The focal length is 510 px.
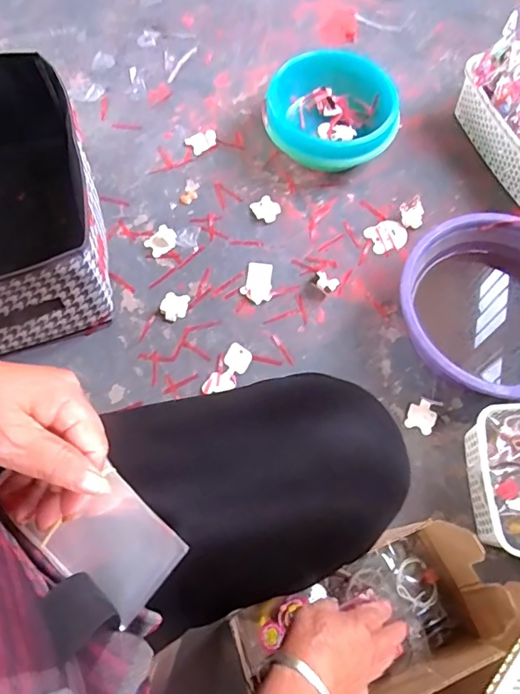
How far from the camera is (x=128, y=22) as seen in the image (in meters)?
1.08

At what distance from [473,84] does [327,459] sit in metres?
0.86

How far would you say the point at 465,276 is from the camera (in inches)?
32.27

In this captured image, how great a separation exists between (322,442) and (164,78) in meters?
0.96

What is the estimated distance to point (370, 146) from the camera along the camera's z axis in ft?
2.88

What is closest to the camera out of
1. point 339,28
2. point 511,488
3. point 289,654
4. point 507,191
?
point 289,654

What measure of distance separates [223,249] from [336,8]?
0.64 metres

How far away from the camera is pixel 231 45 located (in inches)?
41.37

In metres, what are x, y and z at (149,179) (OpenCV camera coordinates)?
(-0.203, -0.307, 0.935)

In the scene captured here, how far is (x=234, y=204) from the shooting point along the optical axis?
91.7 cm

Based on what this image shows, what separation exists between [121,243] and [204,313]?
0.20 m

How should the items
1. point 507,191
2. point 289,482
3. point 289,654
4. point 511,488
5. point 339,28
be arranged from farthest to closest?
point 339,28 → point 507,191 → point 511,488 → point 289,654 → point 289,482

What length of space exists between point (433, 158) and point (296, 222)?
0.30 metres

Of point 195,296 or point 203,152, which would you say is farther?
point 203,152

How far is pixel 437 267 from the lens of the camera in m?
0.82

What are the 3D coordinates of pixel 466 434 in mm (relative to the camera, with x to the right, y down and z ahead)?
(308, 130, 762)

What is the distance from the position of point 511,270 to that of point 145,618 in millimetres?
736

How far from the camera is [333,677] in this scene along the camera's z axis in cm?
37.8

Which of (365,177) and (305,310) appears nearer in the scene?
(305,310)

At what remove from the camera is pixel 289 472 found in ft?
1.06

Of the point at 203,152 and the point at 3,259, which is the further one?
the point at 203,152

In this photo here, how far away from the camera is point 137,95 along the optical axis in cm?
100.3

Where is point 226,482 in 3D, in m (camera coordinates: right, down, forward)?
(-0.022, 0.087, 0.326)
